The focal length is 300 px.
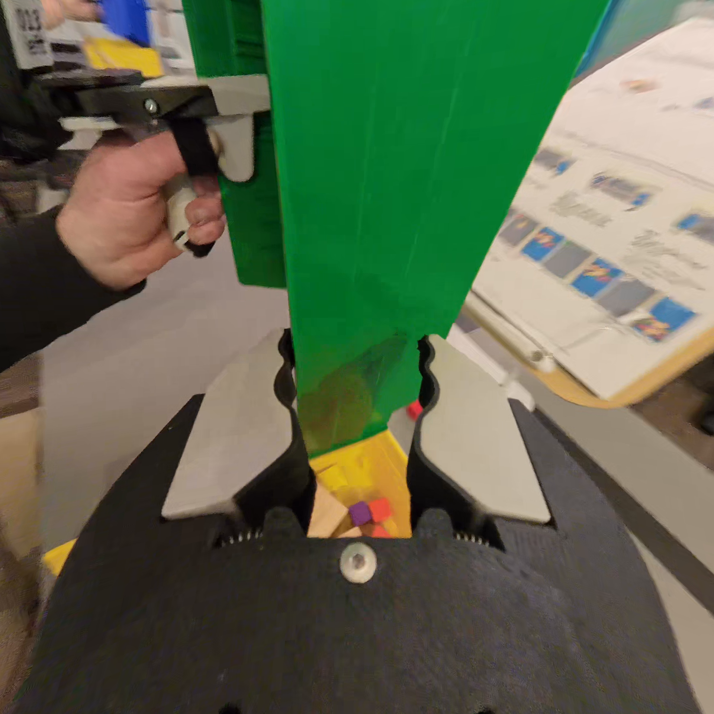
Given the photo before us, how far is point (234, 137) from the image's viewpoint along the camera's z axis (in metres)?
0.21

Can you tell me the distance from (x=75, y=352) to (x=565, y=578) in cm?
60.6

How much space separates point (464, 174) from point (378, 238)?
0.113 ft

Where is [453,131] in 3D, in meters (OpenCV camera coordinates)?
(0.028, -0.066, 0.088)

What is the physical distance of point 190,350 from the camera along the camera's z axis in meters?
0.47

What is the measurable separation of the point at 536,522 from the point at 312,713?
0.05 metres

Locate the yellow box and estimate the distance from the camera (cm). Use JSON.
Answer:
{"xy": [361, 459], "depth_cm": 36.9}

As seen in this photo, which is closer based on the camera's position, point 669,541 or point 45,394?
point 669,541

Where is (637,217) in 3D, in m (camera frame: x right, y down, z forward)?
(0.270, -0.135, 0.289)

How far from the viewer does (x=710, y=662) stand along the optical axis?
29.3 cm

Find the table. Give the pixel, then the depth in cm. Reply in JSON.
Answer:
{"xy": [166, 347], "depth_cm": 47.1}

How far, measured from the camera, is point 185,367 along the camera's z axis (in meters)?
0.45

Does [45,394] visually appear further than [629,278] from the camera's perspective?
Yes

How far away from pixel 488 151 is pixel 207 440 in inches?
4.72

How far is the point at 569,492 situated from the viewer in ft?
0.21

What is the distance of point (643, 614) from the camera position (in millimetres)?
47

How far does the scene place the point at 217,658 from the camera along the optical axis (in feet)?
0.13

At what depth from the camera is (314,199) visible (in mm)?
85

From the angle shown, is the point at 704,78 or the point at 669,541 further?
the point at 669,541
